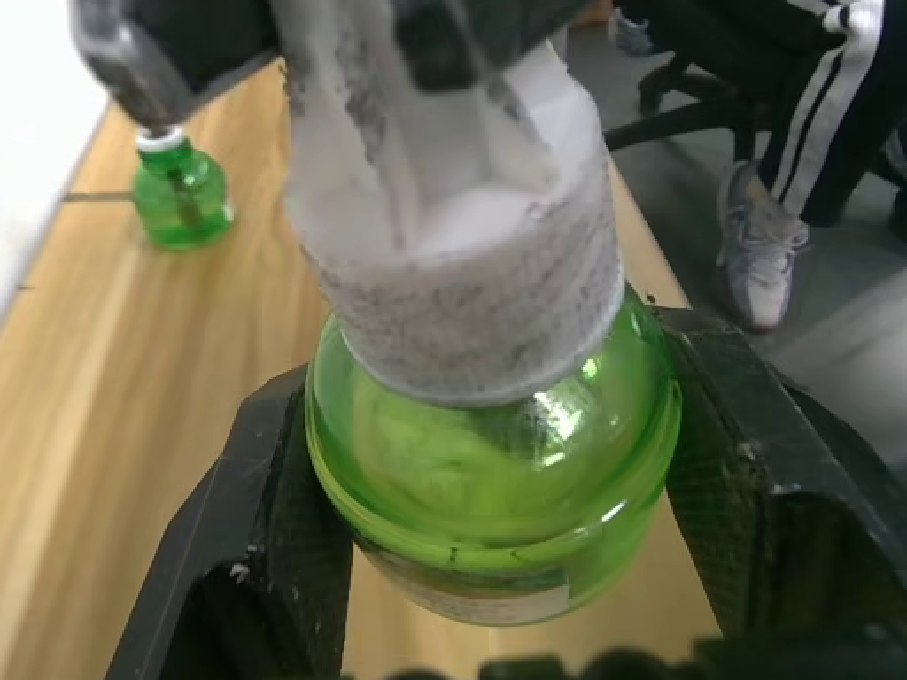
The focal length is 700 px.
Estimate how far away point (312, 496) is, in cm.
7.4
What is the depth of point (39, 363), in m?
0.31
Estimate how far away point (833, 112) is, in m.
0.86
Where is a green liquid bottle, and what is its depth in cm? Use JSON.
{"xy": [488, 455], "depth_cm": 6.7}
